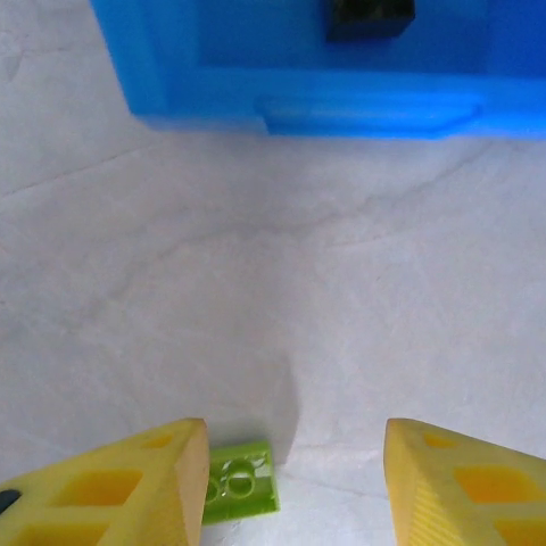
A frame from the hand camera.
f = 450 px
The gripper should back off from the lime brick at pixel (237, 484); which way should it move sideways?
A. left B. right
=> B
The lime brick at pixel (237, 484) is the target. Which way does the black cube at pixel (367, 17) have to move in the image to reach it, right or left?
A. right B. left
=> B
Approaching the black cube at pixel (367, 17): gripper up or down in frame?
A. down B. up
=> B
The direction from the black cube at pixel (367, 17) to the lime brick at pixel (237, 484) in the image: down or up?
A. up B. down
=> B
